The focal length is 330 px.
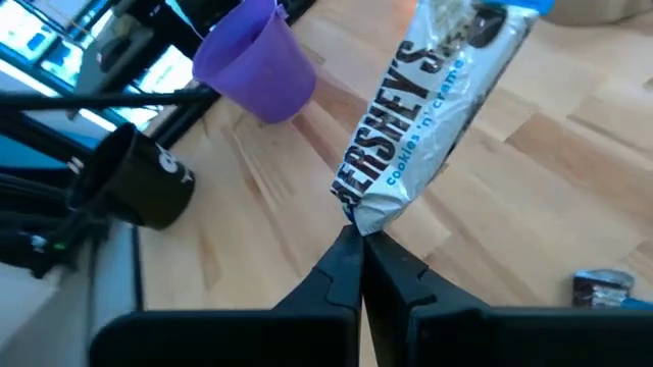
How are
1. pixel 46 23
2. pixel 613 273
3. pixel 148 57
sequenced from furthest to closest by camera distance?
pixel 46 23 > pixel 148 57 > pixel 613 273

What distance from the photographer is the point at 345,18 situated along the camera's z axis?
1.724 ft

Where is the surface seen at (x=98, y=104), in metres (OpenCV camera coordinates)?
(-0.389, -0.131, 0.543)

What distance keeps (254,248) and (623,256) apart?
0.333 m

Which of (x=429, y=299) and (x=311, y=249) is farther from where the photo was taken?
(x=311, y=249)

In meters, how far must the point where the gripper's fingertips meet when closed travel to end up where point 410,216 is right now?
0.203

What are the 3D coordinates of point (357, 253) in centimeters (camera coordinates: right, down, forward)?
(0.6, 1.8, 8.3)

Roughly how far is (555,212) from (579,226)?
0.057ft

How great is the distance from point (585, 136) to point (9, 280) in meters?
0.967

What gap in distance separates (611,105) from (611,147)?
0.126ft

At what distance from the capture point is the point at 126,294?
48.9cm

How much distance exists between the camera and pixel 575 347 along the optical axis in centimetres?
3.6

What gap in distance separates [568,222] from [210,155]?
49.1 cm

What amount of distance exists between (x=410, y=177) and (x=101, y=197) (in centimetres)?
45.9

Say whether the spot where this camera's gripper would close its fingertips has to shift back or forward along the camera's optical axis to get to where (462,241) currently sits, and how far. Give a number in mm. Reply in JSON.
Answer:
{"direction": "forward", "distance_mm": 159}

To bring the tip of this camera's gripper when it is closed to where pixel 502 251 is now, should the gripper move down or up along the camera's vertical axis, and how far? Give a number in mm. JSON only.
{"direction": "down", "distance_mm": 33}

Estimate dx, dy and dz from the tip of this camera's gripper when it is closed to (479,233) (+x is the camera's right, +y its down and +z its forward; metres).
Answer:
(0.106, 0.022, 0.155)

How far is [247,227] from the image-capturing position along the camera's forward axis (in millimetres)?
415

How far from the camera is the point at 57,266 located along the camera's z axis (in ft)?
2.188

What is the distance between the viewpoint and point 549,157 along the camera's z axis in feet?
0.862

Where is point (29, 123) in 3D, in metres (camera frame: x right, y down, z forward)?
(-0.478, -0.093, 0.515)

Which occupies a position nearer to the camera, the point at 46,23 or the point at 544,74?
the point at 544,74

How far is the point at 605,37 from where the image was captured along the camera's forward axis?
28.5 centimetres

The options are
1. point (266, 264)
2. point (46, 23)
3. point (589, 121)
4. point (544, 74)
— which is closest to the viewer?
point (589, 121)

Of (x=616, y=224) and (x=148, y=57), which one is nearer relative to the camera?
(x=616, y=224)

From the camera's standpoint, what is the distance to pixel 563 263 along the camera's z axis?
0.225 m

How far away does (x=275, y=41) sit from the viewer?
404 mm
